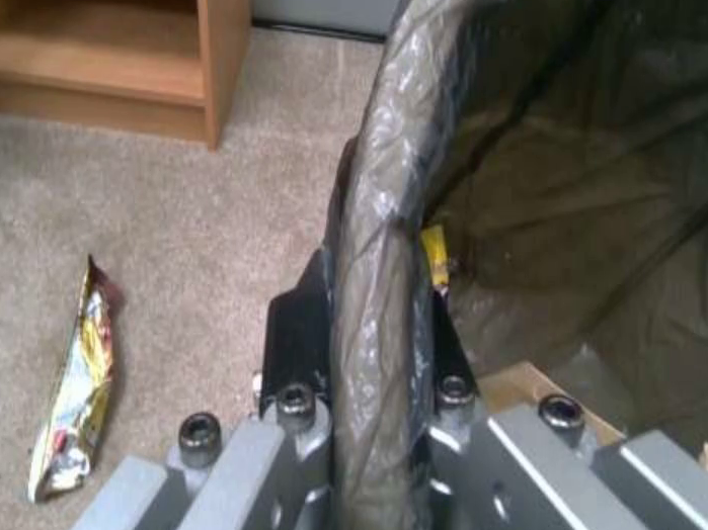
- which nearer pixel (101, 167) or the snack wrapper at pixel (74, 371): the snack wrapper at pixel (74, 371)
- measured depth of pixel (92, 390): 0.508 metres
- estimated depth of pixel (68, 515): 0.451 metres
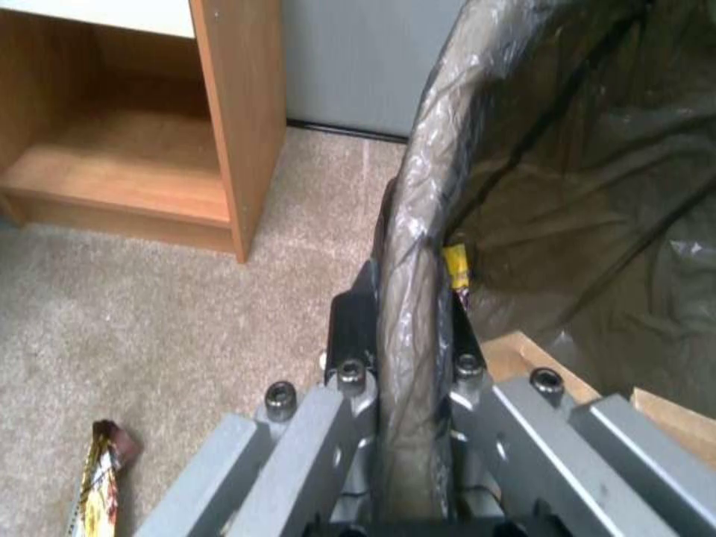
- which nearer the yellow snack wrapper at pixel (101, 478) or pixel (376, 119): the yellow snack wrapper at pixel (101, 478)
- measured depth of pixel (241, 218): 0.580 metres
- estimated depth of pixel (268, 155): 0.687 metres
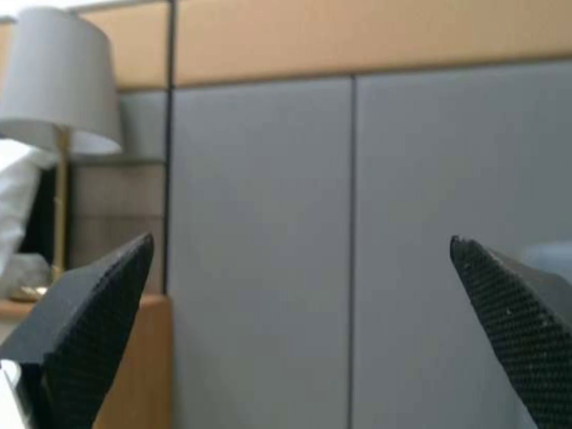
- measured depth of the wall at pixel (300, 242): 0.939 metres
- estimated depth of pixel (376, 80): 0.892 metres
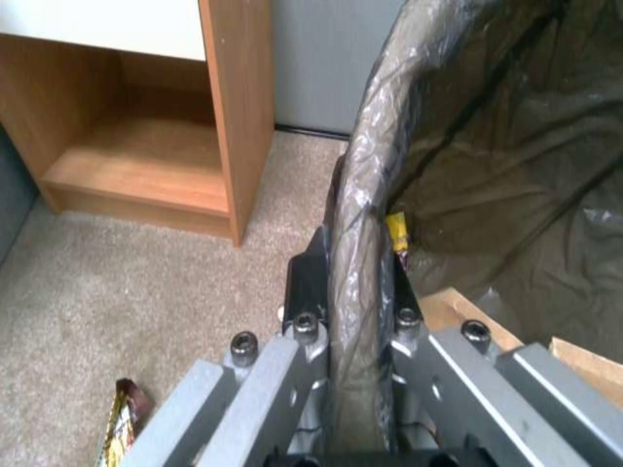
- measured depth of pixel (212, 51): 0.411 metres
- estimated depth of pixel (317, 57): 0.707 metres
